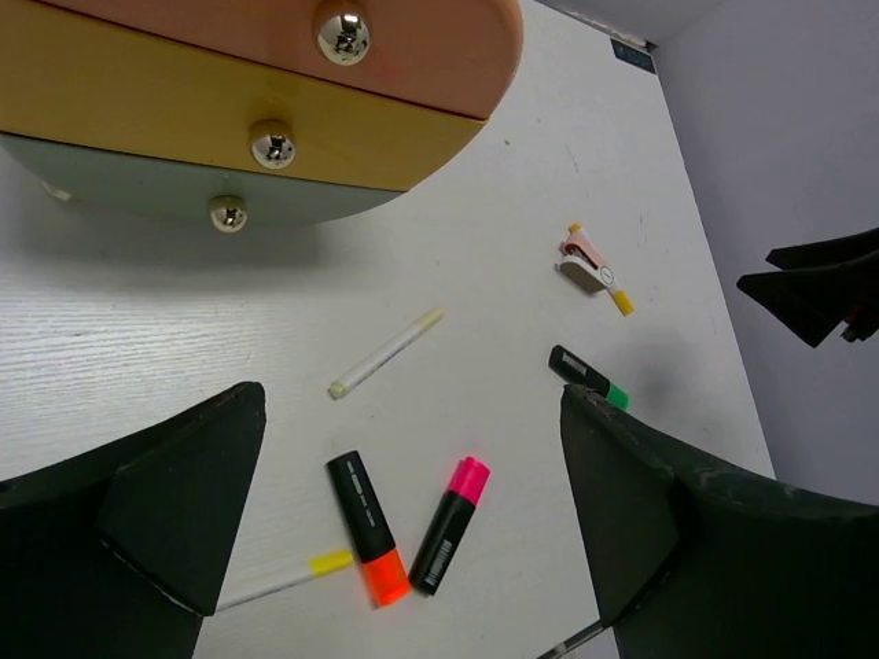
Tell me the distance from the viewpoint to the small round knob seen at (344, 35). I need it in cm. 19.6 cm
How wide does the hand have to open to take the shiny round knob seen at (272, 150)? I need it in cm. 1.9 cm
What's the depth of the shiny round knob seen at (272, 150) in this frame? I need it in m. 0.252 m
